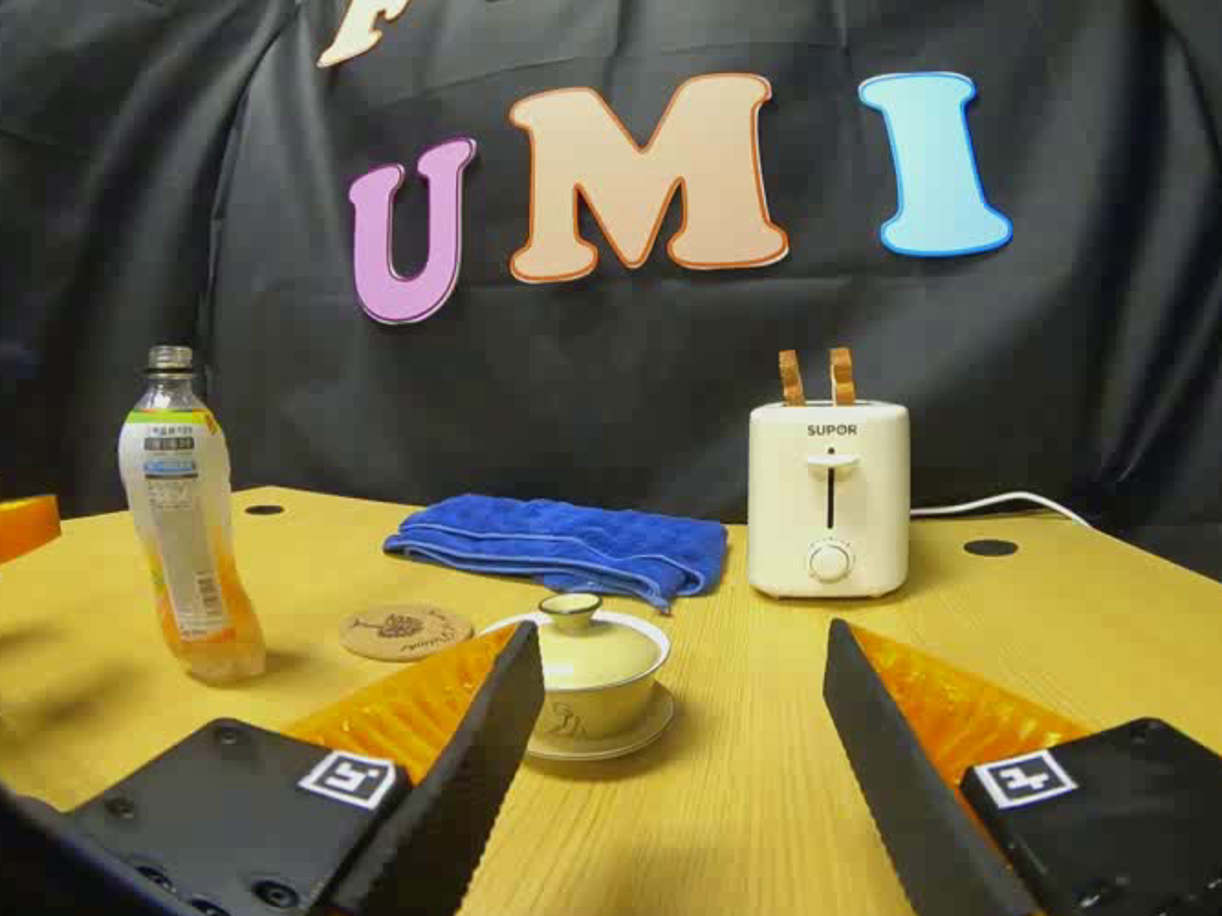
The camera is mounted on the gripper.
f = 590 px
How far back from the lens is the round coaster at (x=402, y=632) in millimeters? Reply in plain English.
The distance between the camera and the round coaster at (x=402, y=632) comes out to 338 millimetres.
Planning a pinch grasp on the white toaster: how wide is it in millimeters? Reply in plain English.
Width-wise, the white toaster comes in at 129 millimetres.
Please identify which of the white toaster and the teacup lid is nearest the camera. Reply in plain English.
Between the white toaster and the teacup lid, the one closer to the camera is the teacup lid.
